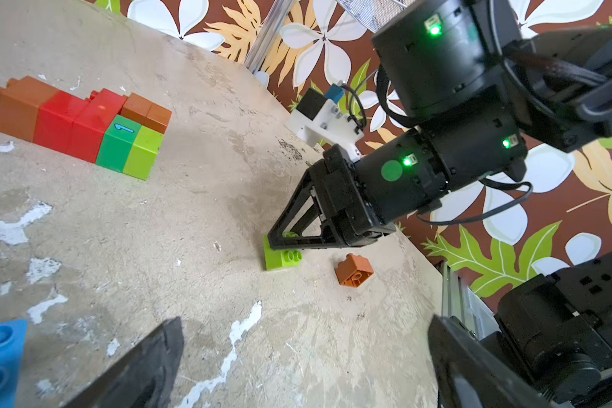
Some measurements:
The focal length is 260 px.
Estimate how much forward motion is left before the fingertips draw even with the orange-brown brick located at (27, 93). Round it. 5 in
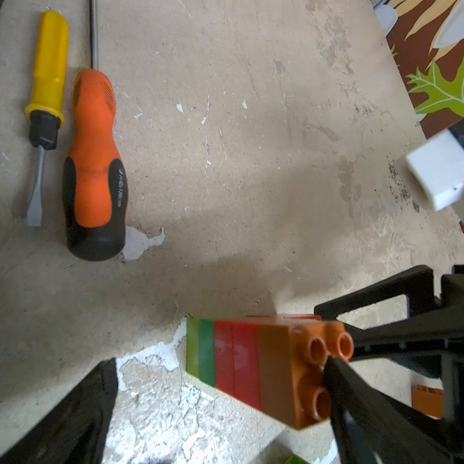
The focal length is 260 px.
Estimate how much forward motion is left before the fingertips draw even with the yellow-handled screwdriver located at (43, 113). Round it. 4 in
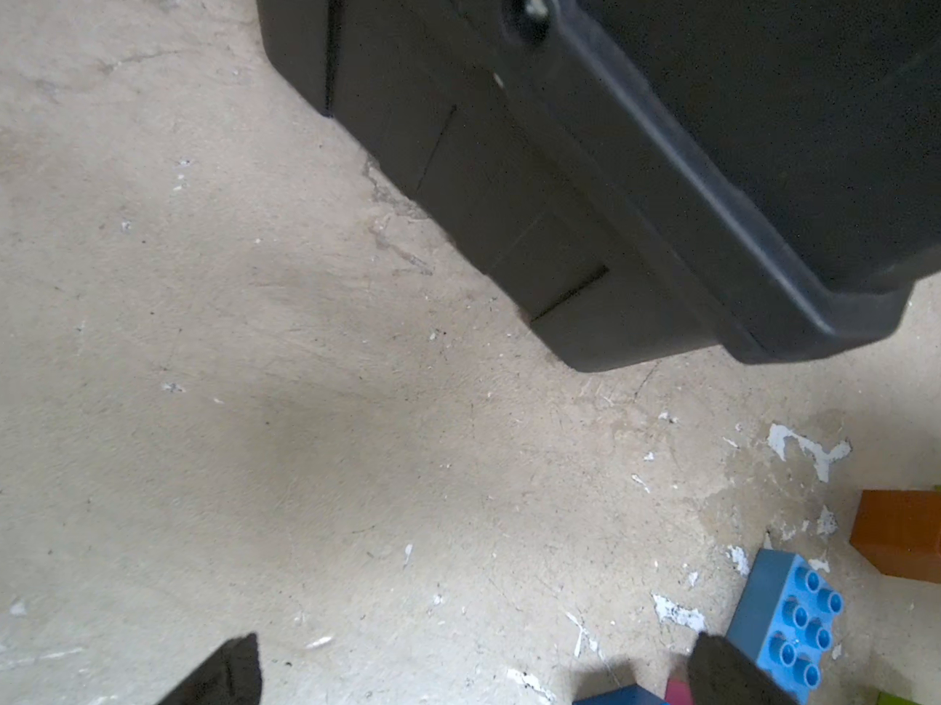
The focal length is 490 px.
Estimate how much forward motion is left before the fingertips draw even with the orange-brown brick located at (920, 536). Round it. 5 in
